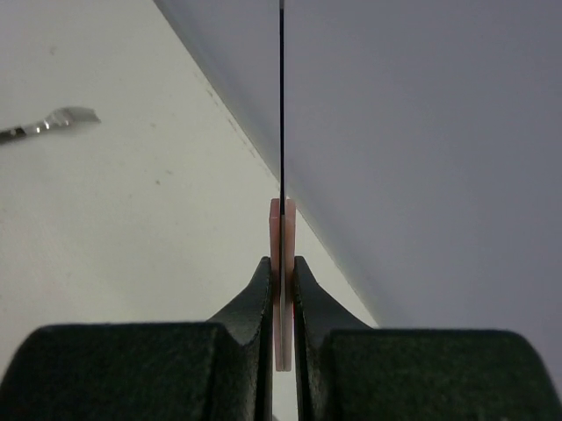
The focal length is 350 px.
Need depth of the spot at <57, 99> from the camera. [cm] Approximately 48.8 centimetres.
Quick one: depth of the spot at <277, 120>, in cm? 64.4 centimetres, roughly.
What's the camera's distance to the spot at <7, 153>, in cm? About 42.0 centimetres from the camera.
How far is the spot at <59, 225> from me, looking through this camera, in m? I'd estimate 0.413 metres.
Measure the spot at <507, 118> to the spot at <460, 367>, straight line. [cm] Estimated: 46.0 centimetres.
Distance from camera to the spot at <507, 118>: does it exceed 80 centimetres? no
